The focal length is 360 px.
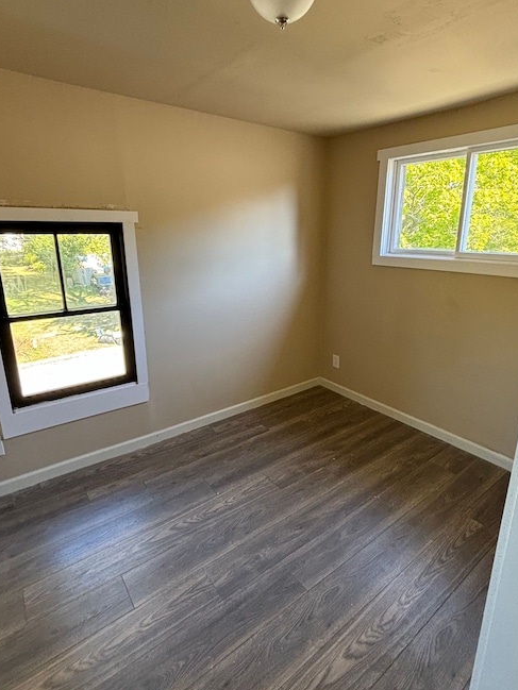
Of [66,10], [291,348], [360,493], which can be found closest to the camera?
[66,10]

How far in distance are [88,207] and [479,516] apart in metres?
2.87

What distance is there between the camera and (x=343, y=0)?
3.82 feet

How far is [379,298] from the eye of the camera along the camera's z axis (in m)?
3.03

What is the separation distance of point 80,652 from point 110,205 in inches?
85.8

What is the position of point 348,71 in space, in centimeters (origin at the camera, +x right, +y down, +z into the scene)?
(45, -137, 172)

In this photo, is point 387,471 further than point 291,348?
No

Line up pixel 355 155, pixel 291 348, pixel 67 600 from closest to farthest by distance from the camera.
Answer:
1. pixel 67 600
2. pixel 355 155
3. pixel 291 348

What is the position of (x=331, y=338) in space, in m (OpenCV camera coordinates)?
(0.72, -0.08, 3.55)

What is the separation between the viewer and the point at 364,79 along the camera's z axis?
1805 mm

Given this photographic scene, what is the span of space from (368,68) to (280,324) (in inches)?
80.0

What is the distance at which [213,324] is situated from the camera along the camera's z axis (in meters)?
2.89

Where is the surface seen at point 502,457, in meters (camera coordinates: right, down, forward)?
(1.65, 0.75, 2.43)

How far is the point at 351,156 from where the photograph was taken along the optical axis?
298cm

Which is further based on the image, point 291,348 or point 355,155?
point 291,348

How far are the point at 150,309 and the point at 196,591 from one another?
1.67 metres

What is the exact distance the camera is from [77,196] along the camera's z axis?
2.14 metres

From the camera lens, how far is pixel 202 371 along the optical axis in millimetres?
2942

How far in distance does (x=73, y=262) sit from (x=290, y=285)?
5.78 feet

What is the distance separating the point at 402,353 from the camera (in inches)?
116

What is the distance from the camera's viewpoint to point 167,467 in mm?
2544

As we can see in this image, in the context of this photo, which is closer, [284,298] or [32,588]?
[32,588]

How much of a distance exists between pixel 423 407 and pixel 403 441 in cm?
33
